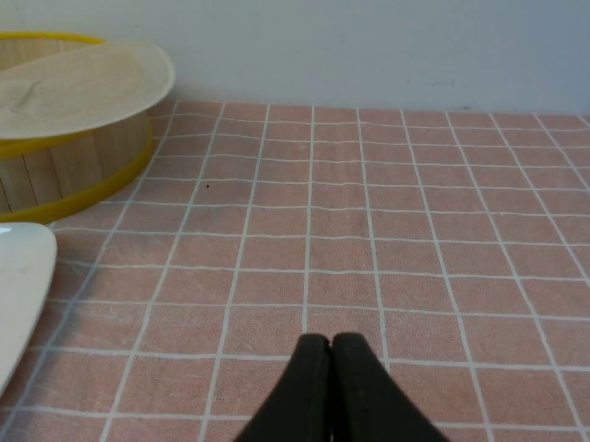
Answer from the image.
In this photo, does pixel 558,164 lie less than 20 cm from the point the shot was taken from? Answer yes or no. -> no
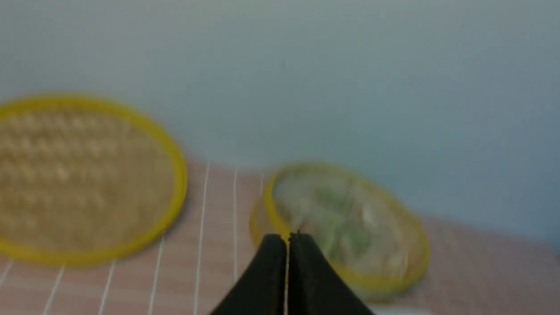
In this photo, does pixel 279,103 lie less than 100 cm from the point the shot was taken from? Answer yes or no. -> yes
